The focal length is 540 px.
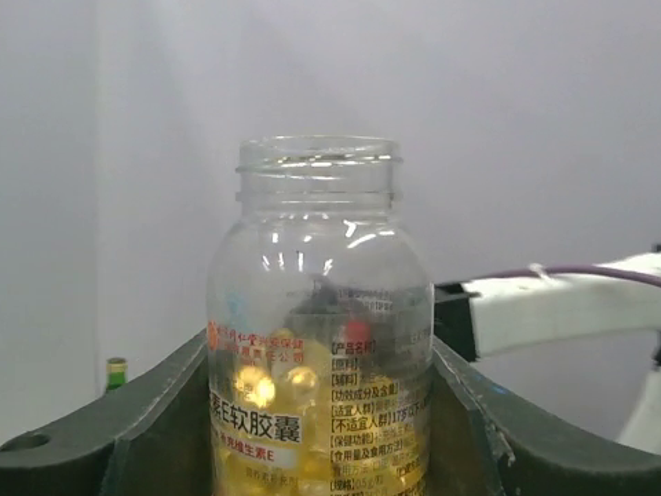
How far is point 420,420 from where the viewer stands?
111 mm

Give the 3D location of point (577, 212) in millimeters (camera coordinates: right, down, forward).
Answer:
(322, -45, 707)

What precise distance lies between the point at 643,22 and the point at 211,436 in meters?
0.747

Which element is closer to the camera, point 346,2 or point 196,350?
point 196,350

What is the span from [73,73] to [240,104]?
0.717 ft

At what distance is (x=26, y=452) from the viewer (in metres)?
0.064

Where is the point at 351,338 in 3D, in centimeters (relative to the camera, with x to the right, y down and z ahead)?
(0.4, 1.7, 10.1)

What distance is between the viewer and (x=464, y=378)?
0.342 feet

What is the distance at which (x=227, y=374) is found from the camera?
0.106 m

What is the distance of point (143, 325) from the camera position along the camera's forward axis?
0.816m

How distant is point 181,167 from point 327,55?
24.6cm

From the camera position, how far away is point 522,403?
92 millimetres

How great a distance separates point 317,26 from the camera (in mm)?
691

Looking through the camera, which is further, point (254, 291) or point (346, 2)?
point (346, 2)

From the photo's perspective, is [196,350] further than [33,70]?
No

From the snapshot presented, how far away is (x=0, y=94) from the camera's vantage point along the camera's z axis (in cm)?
69.3

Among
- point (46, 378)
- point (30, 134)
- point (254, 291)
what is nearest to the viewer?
point (254, 291)

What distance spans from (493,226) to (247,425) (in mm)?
662

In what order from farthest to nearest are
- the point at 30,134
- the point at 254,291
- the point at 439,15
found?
1. the point at 30,134
2. the point at 439,15
3. the point at 254,291

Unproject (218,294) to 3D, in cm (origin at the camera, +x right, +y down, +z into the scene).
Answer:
(-2.3, 0.9, 11.0)

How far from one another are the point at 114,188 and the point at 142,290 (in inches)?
6.07

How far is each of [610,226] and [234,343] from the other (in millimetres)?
715

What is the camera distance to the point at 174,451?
0.092m
